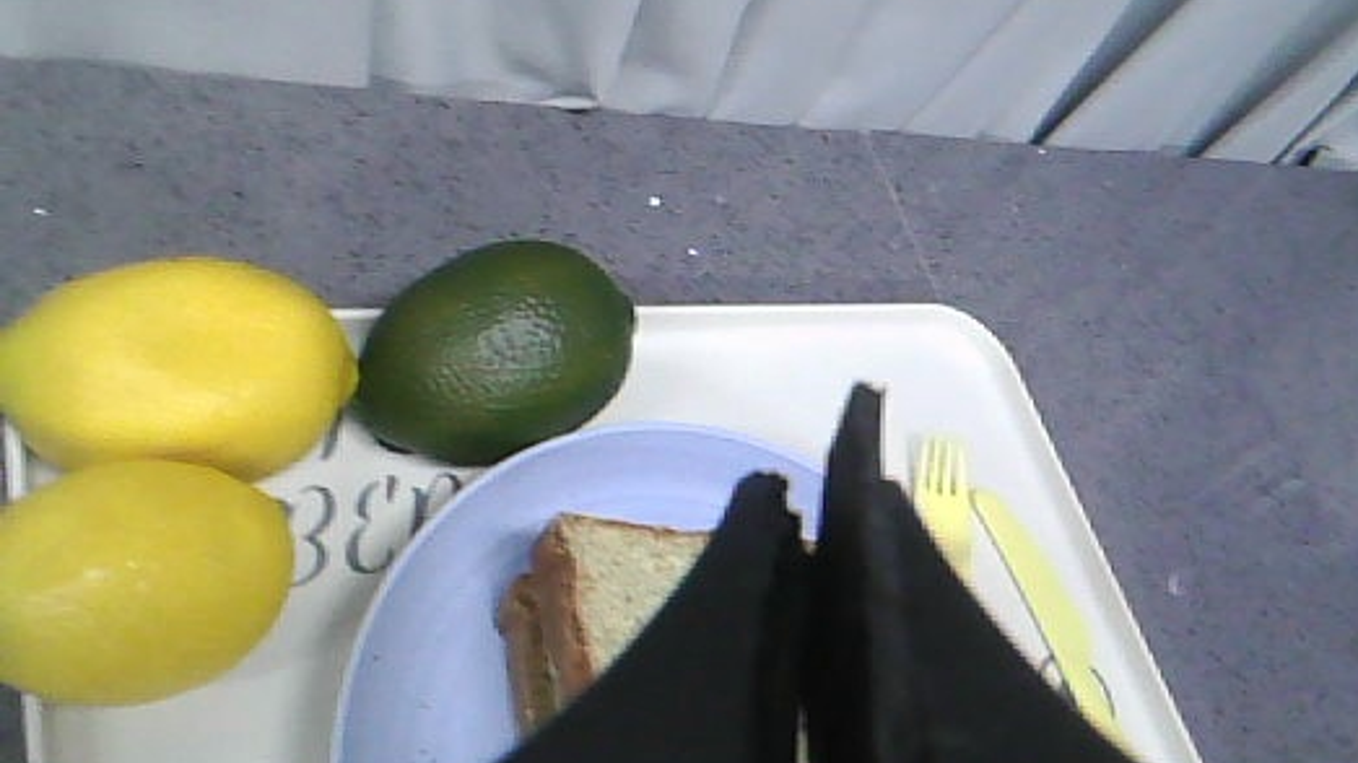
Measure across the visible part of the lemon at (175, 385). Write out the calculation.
Physical size ≈ 5.2 cm
Opposite edges: (171, 455), (184, 258)
Size in the image = √((184 − 171)² + (455 − 258)²) = 197 px
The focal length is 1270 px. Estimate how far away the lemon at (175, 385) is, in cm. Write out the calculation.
Depth = focal length × physical size ÷ size in the image = 1270 × 5.2 ÷ 197 = 33.5 cm
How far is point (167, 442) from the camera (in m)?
0.33
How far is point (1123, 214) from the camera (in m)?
0.72
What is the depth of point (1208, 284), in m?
0.72
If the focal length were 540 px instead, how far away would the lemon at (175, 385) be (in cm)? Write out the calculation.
Depth = focal length × physical size ÷ size in the image = 540 × 5.2 ÷ 197 = 14.3 cm
